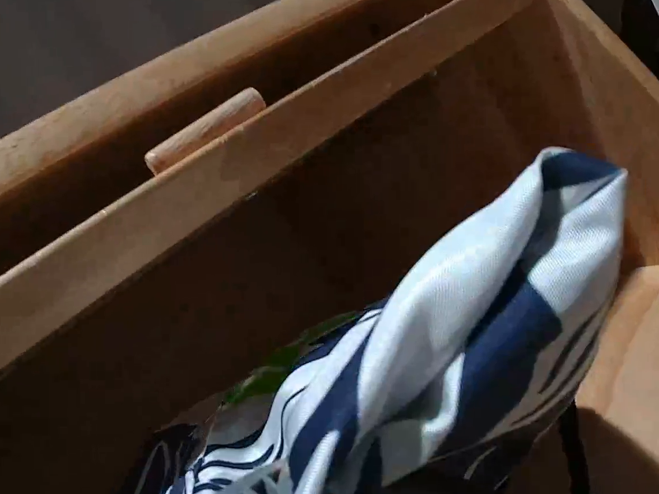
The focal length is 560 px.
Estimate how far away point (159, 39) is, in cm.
105.7
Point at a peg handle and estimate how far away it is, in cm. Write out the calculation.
Position in the image: (202, 139)
Edges: (148, 168), (260, 95)
Apparent size = √((260 - 148)² + (168 - 95)²) = 134 px
True size ≈ 4.1 cm
Distance = focal length × true size / apparent size = 560 × 4.1 / 134 = 17.1 cm
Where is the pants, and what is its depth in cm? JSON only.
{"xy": [456, 323], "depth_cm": 11.2}
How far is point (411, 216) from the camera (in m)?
0.40
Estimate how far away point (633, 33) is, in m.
1.12
